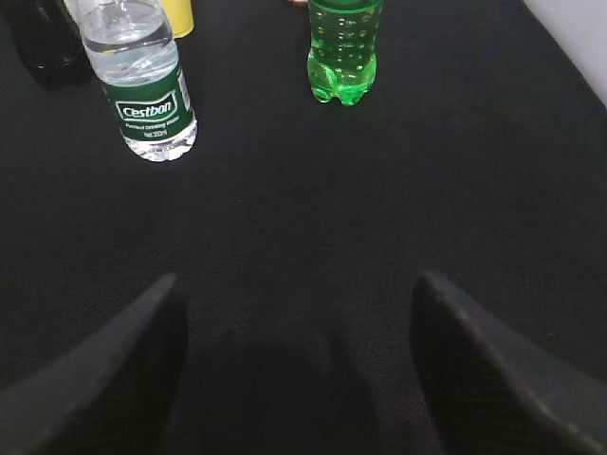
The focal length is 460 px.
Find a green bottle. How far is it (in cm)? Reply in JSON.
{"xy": [347, 52], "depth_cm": 36.2}
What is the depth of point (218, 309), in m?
0.277
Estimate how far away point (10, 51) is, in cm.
43.6
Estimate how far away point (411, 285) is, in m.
0.286
